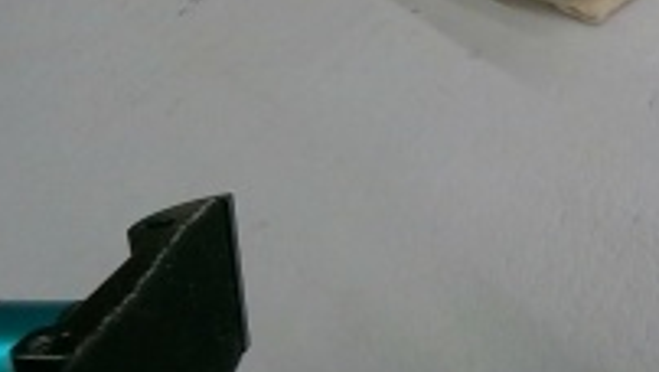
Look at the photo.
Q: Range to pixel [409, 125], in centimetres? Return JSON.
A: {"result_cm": 19.9}
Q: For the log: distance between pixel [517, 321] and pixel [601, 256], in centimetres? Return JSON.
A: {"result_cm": 2.6}
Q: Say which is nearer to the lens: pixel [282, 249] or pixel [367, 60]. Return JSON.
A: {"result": "pixel [282, 249]"}
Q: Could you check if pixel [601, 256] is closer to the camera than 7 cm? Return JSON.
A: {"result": false}
